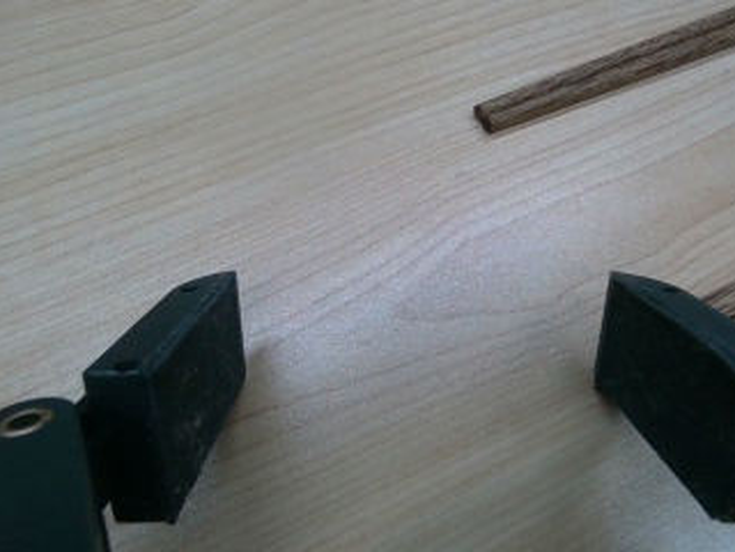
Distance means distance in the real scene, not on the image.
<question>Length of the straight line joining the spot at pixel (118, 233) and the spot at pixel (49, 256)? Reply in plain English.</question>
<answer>The 3D distance between the spot at pixel (118, 233) and the spot at pixel (49, 256) comes to 2.0 cm.</answer>
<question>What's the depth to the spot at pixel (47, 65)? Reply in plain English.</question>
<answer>In camera coordinates, the spot at pixel (47, 65) has a depth of 17.2 cm.</answer>
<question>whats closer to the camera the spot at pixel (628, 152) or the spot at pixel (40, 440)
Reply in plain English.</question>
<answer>Of the two, the spot at pixel (628, 152) and the spot at pixel (40, 440), the one nearest the camera is the spot at pixel (40, 440).</answer>
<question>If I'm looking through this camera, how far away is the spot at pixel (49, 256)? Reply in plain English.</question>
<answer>The depth of the spot at pixel (49, 256) is 14.4 cm.</answer>
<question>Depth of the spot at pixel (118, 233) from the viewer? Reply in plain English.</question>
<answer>The camera sees the spot at pixel (118, 233) at a depth of 14.8 cm.</answer>
